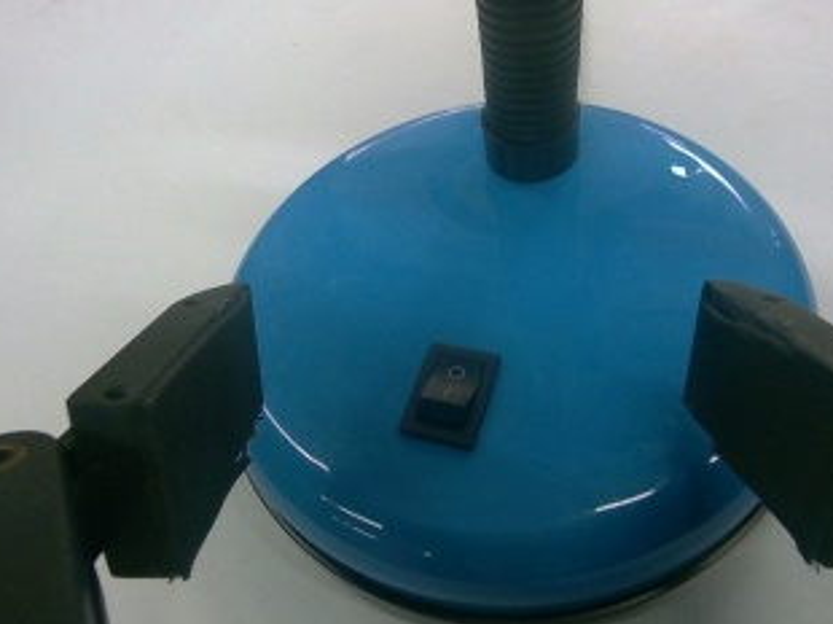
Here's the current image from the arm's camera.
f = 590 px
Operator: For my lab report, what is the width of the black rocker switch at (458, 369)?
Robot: 14mm
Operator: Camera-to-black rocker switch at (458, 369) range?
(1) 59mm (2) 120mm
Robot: 2
